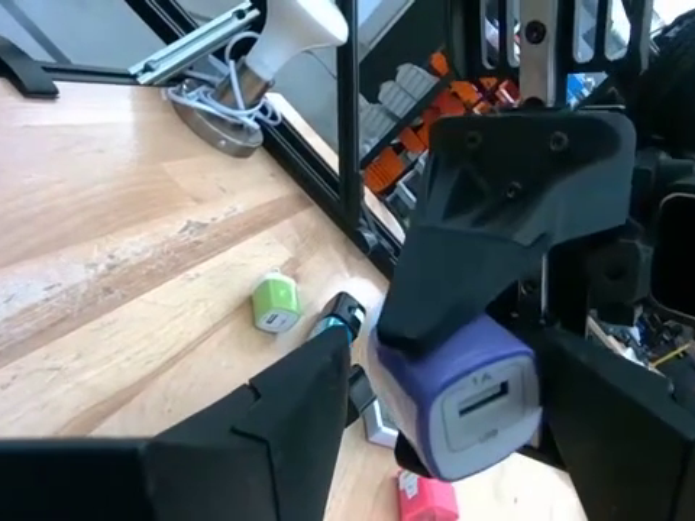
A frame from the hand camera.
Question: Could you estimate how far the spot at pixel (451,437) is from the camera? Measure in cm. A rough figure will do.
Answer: 9 centimetres from the camera.

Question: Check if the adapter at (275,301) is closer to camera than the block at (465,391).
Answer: No

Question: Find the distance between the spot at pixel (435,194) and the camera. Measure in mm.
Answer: Approximately 133 millimetres.

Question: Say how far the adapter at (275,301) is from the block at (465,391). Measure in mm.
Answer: Approximately 270 millimetres.

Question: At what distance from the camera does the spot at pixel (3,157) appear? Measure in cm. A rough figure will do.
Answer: Roughly 31 centimetres.

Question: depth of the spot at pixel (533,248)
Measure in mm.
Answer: 111 millimetres or so.

